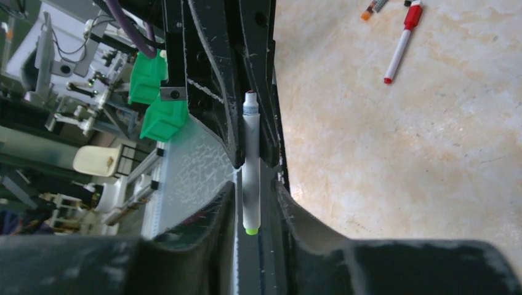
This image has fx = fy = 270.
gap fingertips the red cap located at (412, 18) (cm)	32.5
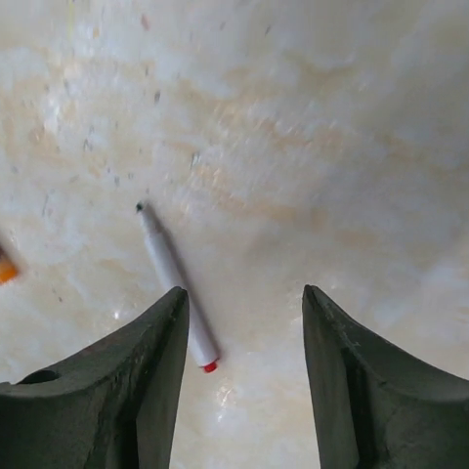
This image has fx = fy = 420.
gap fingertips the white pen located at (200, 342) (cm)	7.1
